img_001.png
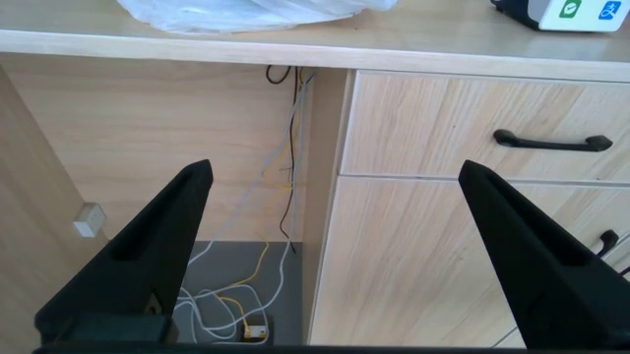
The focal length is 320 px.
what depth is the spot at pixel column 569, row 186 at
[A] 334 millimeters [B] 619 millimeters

[A]

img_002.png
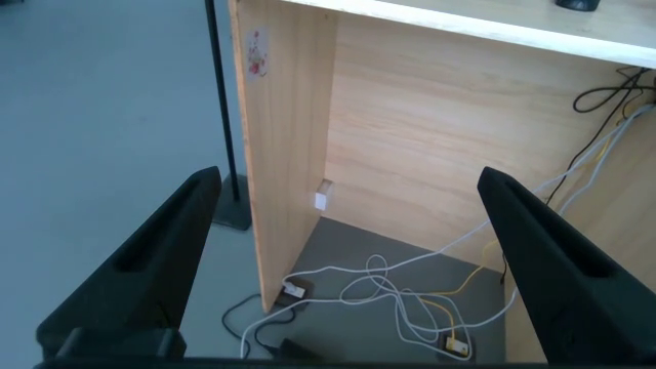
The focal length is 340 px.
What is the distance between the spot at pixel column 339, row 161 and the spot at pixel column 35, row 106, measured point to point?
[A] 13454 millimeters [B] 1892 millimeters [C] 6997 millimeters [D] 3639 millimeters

[B]

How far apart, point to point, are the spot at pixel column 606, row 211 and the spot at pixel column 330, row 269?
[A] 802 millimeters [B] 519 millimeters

[A]

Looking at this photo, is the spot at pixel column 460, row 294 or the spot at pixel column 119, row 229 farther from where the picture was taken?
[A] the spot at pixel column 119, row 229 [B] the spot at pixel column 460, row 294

[A]

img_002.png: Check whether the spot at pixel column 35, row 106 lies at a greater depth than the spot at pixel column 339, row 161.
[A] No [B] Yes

[B]

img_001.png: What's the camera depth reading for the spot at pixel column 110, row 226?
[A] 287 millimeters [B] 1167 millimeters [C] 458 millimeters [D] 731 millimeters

[B]

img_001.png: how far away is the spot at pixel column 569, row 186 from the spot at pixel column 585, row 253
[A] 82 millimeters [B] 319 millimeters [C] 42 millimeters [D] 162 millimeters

[B]

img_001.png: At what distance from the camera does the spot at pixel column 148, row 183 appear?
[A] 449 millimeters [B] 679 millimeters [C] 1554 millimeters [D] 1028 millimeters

[D]

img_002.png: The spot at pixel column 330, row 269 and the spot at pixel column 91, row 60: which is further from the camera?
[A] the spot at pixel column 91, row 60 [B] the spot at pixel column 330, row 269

[A]

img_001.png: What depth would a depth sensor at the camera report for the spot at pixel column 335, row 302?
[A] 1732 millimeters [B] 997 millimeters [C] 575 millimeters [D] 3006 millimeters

[C]

